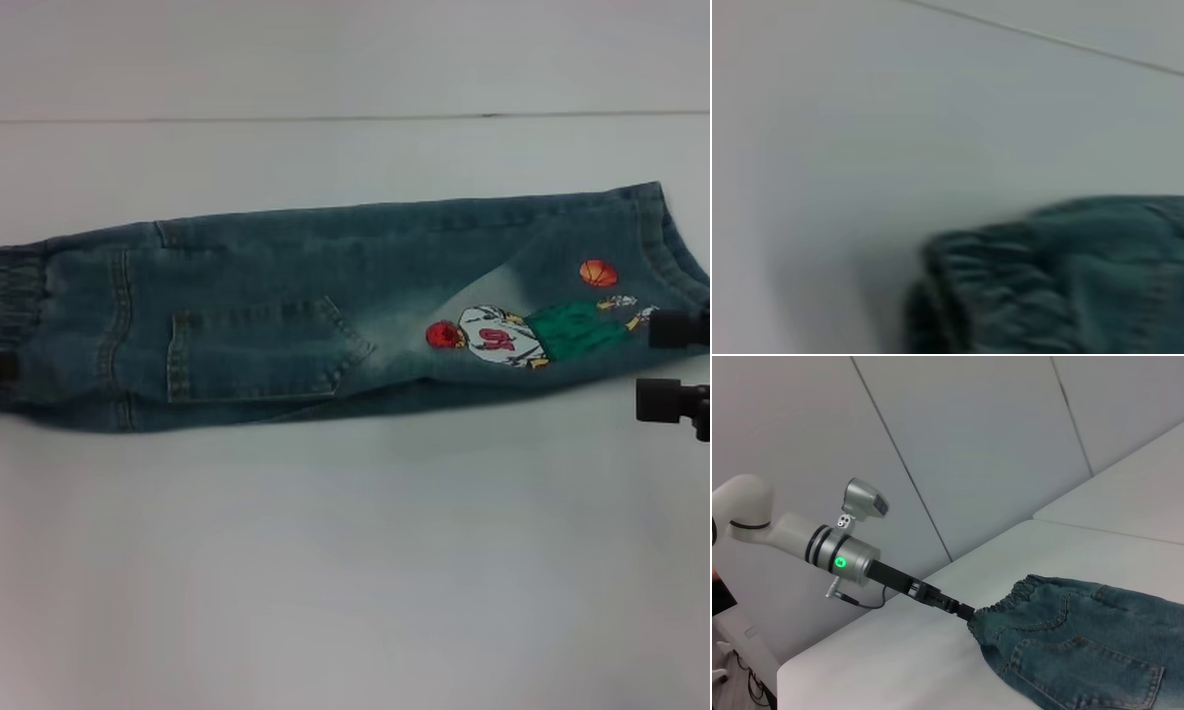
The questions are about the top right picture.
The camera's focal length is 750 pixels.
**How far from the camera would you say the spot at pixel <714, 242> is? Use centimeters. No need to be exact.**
I'd say 24 centimeters.

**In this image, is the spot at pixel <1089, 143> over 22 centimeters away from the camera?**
yes

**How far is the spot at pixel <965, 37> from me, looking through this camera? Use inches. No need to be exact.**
Depth: 15 inches.

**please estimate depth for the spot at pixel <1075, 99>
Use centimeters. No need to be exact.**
40 centimeters or so.

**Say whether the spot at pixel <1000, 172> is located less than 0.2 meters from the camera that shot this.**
no

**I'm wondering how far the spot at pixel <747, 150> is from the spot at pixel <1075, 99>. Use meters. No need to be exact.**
Around 0.19 meters, point to point.

